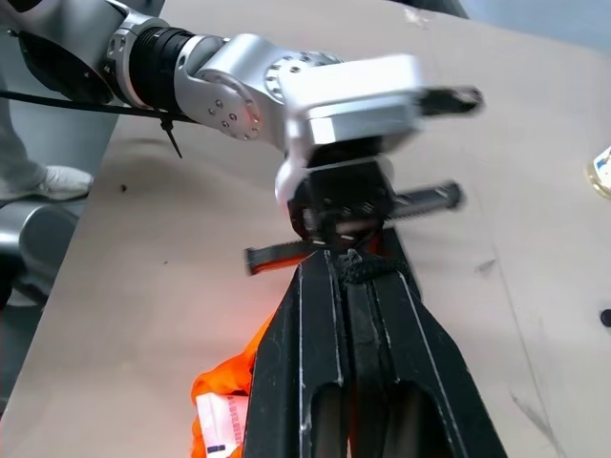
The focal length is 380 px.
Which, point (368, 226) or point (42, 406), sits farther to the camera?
point (42, 406)

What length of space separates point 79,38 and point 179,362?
23.4 cm

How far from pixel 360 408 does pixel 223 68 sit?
219mm

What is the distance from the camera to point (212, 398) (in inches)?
7.75

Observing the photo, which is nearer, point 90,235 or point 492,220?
point 90,235

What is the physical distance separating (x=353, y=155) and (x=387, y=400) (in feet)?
0.401

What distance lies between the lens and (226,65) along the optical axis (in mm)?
230

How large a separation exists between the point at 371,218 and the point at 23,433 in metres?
0.240

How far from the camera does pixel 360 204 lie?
6.65 inches

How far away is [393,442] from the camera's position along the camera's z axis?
0.061 m

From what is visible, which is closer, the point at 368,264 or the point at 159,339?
the point at 368,264

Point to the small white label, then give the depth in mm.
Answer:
(221, 426), 191 mm

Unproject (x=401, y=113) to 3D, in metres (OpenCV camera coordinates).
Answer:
(0.039, -0.046, 0.147)

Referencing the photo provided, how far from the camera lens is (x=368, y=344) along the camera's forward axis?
0.064 metres

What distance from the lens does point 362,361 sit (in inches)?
2.43

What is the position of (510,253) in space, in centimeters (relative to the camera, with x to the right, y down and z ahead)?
(21.2, 2.4, 37.9)

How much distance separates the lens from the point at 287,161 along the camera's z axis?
0.188m

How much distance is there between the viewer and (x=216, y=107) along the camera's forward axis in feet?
0.809
